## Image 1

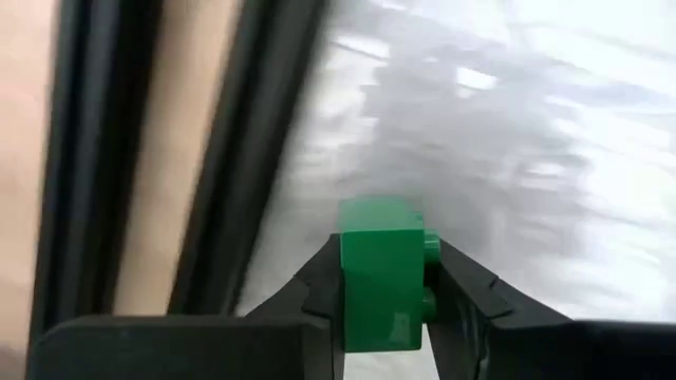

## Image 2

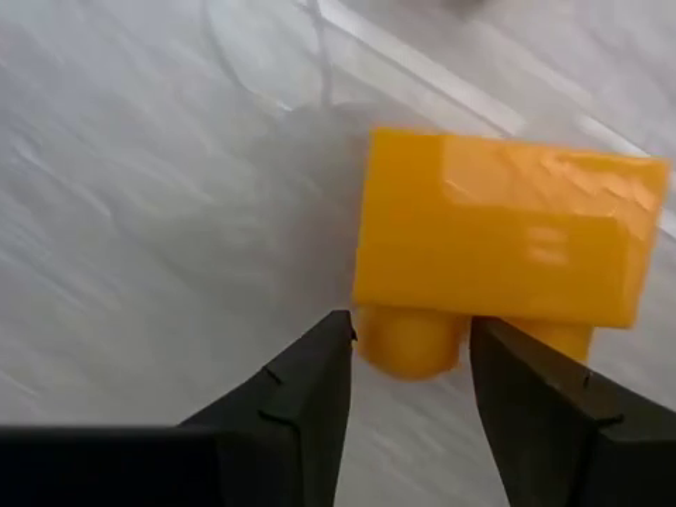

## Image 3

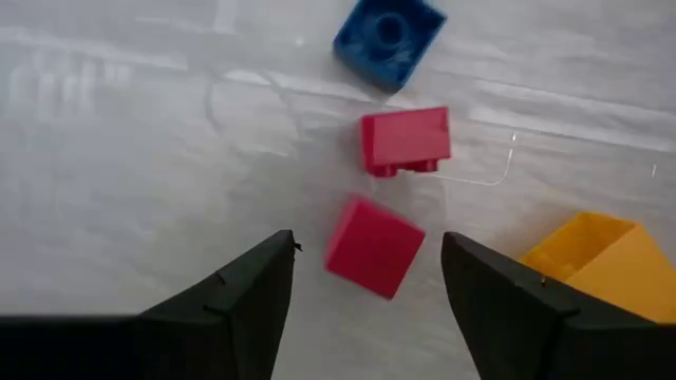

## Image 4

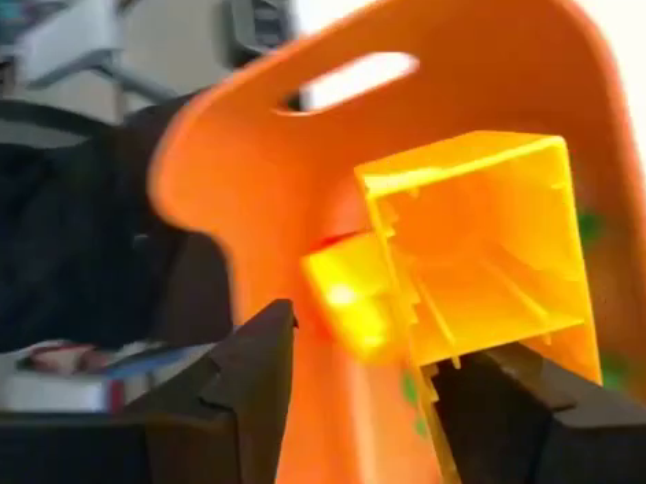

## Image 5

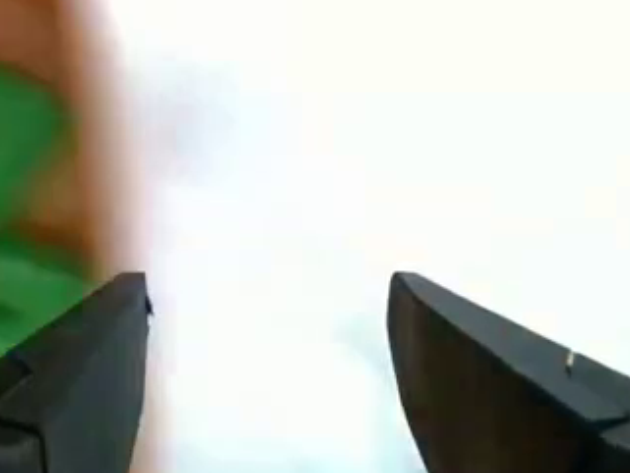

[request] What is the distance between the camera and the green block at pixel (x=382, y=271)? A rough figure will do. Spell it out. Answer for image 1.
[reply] eighty millimetres
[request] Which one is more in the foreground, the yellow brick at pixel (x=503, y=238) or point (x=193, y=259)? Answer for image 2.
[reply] the yellow brick at pixel (x=503, y=238)
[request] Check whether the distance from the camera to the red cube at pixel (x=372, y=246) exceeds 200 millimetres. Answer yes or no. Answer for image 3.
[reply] no
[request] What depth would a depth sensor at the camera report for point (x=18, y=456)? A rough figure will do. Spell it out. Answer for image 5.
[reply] forty-nine millimetres
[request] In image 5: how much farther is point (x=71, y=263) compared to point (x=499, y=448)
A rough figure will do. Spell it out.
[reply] one hundred fifty-five millimetres
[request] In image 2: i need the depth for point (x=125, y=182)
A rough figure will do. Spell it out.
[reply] one hundred thirty-three millimetres
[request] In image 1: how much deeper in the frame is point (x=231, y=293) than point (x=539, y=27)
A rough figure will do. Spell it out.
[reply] thirty millimetres
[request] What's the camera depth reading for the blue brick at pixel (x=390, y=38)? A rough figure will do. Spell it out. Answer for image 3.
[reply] one hundred thirty-six millimetres
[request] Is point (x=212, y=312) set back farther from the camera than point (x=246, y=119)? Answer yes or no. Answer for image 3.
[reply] no
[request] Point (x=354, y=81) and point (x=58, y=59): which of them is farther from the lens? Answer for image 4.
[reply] point (x=58, y=59)
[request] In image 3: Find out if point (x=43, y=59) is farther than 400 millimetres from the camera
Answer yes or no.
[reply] no
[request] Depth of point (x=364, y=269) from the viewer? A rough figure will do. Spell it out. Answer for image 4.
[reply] two hundred four millimetres
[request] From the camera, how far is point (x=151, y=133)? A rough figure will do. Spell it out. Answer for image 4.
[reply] seven hundred ninety millimetres
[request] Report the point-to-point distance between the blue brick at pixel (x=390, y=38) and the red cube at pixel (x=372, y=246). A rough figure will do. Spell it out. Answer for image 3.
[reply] eighty-two millimetres
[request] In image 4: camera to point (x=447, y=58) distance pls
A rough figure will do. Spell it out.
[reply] one hundred fifty-five millimetres
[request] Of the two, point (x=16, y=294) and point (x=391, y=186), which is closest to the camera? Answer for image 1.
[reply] point (x=391, y=186)
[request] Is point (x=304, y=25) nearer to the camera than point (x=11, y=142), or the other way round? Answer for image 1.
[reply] point (x=304, y=25)
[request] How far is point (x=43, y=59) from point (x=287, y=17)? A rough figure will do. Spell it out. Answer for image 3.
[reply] one hundred fifteen millimetres
